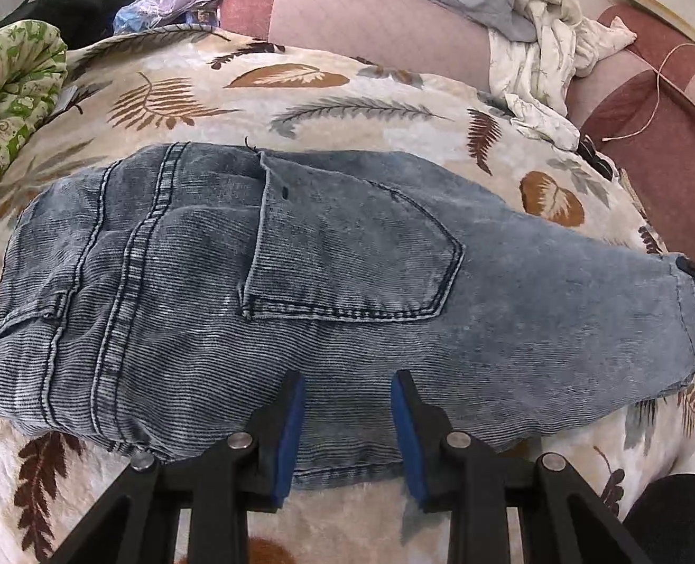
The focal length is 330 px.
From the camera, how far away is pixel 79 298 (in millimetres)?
107

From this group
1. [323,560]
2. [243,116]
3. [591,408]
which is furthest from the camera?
[243,116]

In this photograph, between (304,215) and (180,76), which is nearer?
(304,215)

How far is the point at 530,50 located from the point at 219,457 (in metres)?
0.772

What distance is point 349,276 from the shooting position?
0.499ft

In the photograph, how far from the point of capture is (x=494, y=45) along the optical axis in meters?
0.462

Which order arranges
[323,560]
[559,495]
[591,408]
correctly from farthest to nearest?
[591,408], [323,560], [559,495]

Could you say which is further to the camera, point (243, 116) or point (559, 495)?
point (243, 116)

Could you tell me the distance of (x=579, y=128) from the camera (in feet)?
1.996

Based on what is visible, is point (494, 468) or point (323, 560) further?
point (323, 560)

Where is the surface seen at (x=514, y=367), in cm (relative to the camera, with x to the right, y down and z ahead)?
(9.3, 4.6, 15.8)

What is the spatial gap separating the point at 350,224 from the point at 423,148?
22.0 centimetres

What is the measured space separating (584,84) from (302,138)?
809 mm

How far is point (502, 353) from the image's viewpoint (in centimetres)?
16.1

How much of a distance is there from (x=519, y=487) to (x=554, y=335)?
14.5cm

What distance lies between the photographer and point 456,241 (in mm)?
190

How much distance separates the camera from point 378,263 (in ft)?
0.534

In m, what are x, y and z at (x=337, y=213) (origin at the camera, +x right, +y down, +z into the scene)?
(-0.005, -0.036, 0.169)

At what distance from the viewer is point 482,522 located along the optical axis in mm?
46

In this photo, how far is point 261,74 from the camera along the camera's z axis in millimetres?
370

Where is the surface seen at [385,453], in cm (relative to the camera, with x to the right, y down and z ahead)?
(1.8, 7.8, 13.3)

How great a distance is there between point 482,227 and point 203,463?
0.205 metres
